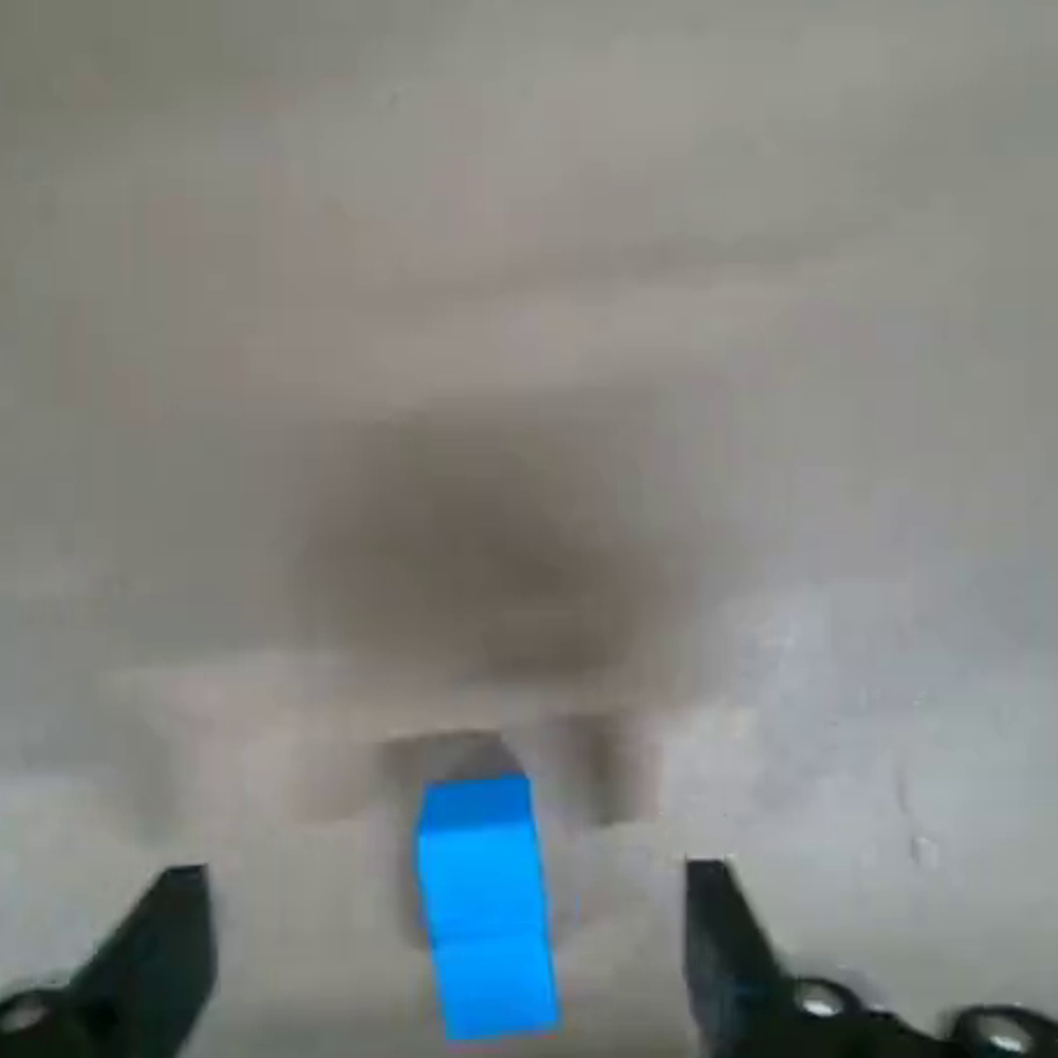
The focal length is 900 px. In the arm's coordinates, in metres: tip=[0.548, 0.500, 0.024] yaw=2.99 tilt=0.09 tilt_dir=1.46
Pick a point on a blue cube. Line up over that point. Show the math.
Blue cube: at (483, 917)
Going straight down, the gripper lands at: (455, 875)
Error right in the picture ≈ 0.006 m
Error up in the picture ≈ 0.000 m
Picture right, in the arm's axes = (cos(yaw), sin(yaw)) = (cos(2.99), sin(2.99)) = (-0.989, 0.151)
Picture up, in the arm's axes = (-sin(yaw), cos(yaw)) = (-0.151, -0.989)
Move = error right × picture right + error up × picture up = 0.006 × (-0.989, 0.151) + 0.000 × (-0.151, -0.989) = (-0.006, 0.001) m
New position = tip + move = (0.548, 0.500) + (-0.006, 0.001) = (0.542, 0.501) m
Distance to move = √((-0.006)² + 0.001²) = 0.006 m
Lined up to begin with (within 0.02 m)? 0.006 < 0.02, so yes
